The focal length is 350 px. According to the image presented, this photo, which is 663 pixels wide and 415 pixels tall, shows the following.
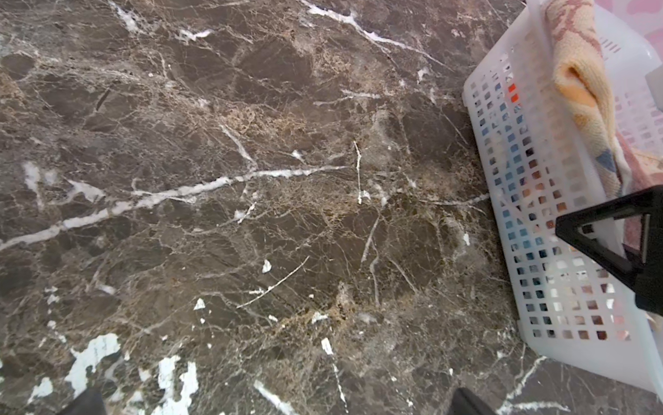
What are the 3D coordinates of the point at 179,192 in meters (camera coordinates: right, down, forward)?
(-0.102, -0.009, 0.221)

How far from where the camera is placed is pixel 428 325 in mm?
314

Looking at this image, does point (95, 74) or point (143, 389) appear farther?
point (95, 74)

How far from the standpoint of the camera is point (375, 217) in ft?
1.027

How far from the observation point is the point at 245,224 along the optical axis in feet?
0.797

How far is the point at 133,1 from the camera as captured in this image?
0.239m

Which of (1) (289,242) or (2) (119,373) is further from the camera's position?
(1) (289,242)

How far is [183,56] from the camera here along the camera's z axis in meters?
0.250

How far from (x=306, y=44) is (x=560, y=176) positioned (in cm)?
24.5

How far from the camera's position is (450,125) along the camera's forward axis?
41.1cm

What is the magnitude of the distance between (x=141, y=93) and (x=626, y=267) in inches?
13.35

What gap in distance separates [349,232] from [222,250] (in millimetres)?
108

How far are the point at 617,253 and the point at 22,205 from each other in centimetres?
39.0

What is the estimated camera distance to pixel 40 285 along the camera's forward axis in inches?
6.51

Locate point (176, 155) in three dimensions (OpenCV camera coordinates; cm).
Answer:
(-10.7, -3.3, 22.7)

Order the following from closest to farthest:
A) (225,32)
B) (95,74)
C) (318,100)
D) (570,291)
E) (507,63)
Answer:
(95,74) < (225,32) < (318,100) < (570,291) < (507,63)

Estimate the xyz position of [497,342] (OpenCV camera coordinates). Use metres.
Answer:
(0.148, 0.116, 0.355)

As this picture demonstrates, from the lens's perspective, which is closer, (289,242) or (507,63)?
(289,242)

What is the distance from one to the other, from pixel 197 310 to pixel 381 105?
249 millimetres

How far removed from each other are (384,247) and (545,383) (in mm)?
213

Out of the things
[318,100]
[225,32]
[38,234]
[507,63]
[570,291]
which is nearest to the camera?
[38,234]

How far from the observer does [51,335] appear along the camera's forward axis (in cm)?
16.3

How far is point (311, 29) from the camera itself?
1.097 ft
